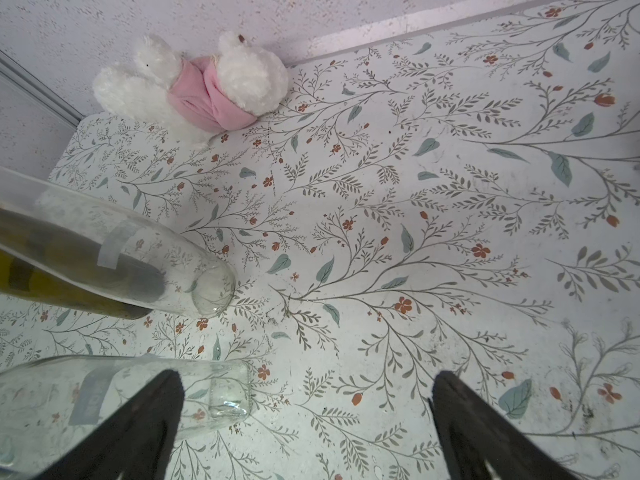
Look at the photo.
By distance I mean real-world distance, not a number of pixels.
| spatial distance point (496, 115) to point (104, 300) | 52.0 cm |
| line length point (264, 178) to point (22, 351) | 48.3 cm |
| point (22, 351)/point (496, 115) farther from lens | Point (22, 351) |
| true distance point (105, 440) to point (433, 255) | 28.5 cm |
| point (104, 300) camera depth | 32.1 cm |
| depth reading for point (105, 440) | 6.3 cm |
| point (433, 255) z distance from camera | 29.0 cm |
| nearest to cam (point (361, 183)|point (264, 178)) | Point (361, 183) |
